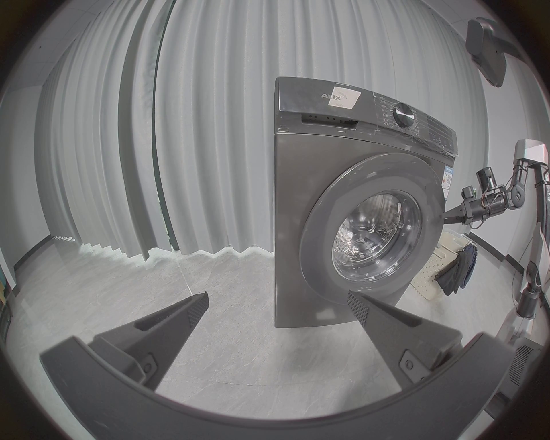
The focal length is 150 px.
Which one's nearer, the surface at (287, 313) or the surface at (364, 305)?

The surface at (364, 305).

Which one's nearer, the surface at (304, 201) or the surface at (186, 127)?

The surface at (304, 201).

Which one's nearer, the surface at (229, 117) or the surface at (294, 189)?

The surface at (294, 189).

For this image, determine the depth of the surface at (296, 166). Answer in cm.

29.8 centimeters.

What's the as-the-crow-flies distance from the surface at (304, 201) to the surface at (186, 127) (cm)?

82.7 centimeters.

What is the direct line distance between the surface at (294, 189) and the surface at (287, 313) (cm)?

45.4 centimeters.

